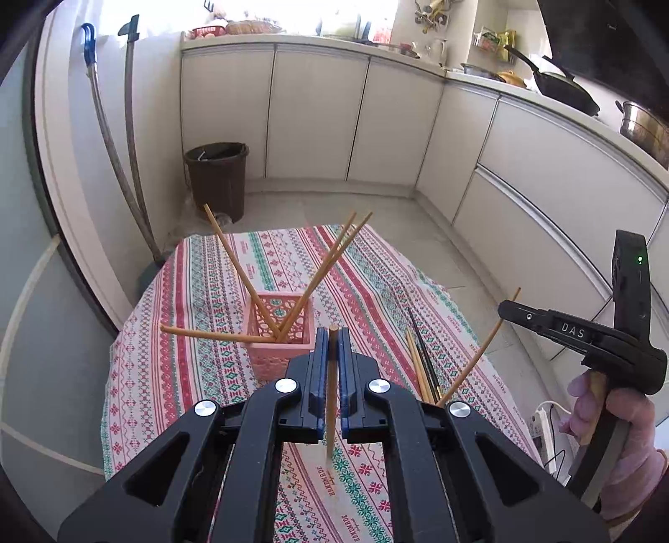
**Question:** For my depth test, please say which of pixel (386, 308) and pixel (460, 168) is the farther object.
**Answer:** Pixel (460, 168).

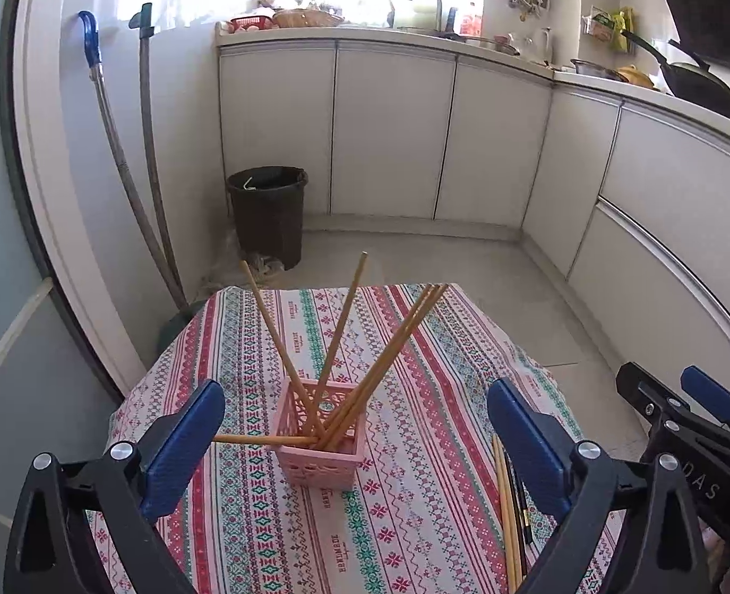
**Question:** For my depth test, please say which of pixel (507, 195) and pixel (580, 323) is the farther object.
**Answer:** Pixel (507, 195).

